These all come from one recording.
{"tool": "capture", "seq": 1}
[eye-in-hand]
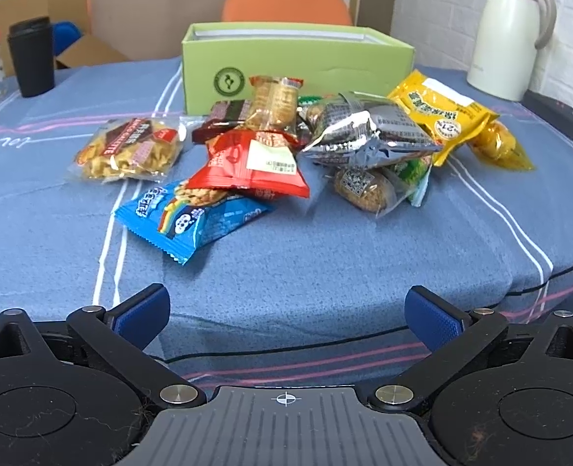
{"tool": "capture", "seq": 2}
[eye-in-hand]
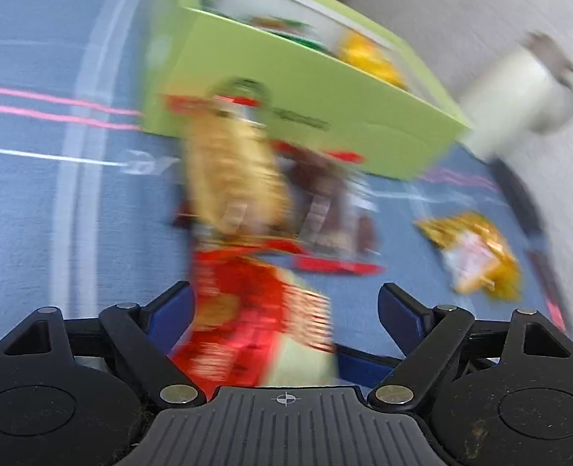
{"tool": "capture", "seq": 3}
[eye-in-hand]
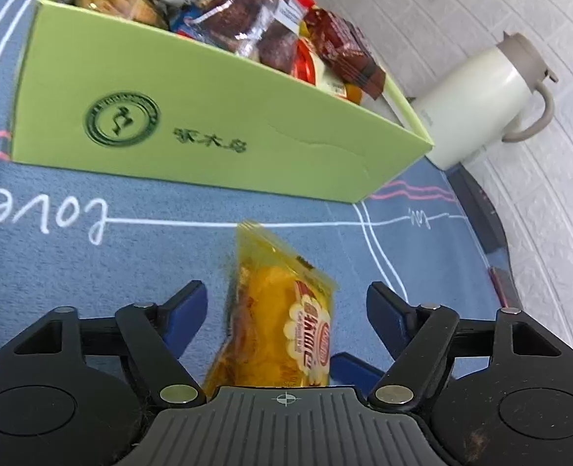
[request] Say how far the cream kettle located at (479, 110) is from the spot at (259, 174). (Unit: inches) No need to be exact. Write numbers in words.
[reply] Seventeen inches.
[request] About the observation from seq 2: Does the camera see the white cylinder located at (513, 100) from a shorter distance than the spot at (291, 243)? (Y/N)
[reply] N.
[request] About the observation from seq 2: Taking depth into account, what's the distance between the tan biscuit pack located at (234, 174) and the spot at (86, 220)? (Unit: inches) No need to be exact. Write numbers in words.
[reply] Three inches.
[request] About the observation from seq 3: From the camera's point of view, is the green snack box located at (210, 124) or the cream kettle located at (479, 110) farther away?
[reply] The cream kettle.
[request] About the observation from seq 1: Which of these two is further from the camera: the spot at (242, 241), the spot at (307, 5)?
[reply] The spot at (307, 5).
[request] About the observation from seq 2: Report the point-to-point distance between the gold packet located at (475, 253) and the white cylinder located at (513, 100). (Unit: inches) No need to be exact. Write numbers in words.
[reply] Fourteen inches.
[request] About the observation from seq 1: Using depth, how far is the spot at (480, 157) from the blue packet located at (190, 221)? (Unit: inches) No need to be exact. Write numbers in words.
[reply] Thirteen inches.
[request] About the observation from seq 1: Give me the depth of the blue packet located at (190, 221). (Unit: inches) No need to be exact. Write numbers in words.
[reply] Nine inches.
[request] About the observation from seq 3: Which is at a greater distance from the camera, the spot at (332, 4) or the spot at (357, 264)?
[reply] The spot at (332, 4).
